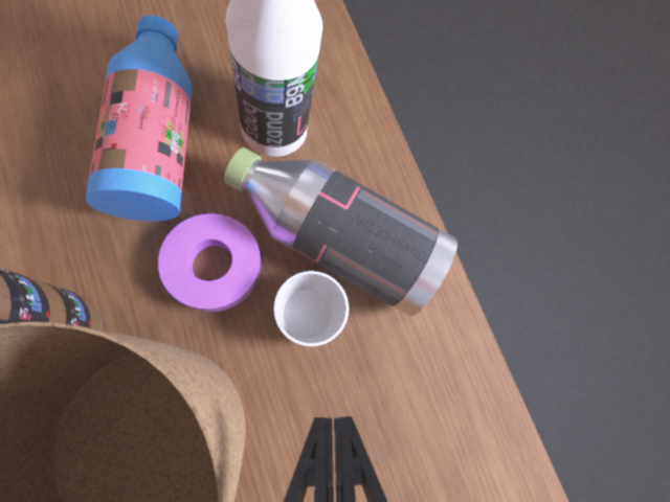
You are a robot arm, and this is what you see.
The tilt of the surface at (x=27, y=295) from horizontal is 90 degrees.
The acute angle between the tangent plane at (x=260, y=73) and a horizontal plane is 90 degrees.
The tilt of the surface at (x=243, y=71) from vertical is 0 degrees.
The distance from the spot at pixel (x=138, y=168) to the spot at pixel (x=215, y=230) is 6.6 centimetres.
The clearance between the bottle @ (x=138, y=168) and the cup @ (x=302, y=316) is 9.4 centimetres.
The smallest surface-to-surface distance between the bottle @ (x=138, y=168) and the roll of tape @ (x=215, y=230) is 0.7 centimetres.
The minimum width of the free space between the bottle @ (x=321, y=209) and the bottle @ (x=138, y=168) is 3.1 centimetres.
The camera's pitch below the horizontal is 72 degrees.
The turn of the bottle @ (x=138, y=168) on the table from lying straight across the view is 89 degrees.
